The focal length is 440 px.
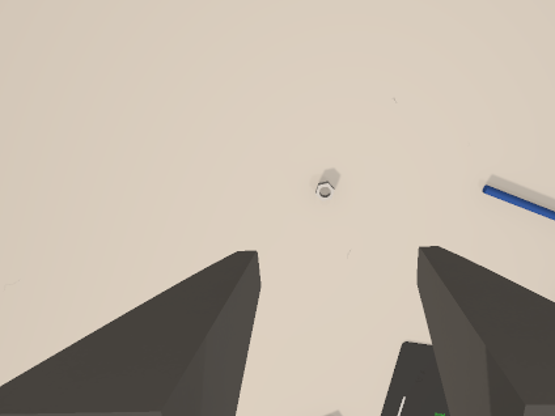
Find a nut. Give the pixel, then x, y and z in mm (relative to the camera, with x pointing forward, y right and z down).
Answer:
(325, 196), at (252, 29, -6)

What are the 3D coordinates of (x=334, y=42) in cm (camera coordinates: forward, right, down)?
(23.0, 3.1, -8.4)

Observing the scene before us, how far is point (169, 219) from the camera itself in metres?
0.27

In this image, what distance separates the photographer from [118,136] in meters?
0.26

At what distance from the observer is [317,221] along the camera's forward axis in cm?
26.1

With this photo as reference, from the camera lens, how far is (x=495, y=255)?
258mm

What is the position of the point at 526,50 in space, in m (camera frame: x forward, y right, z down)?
(0.223, 0.131, -0.082)

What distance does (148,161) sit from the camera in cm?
25.8

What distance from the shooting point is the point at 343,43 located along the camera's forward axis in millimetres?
230

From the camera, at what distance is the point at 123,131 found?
9.98 inches

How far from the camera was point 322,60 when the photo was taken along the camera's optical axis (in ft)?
0.77

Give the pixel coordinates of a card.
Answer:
[415, 400]
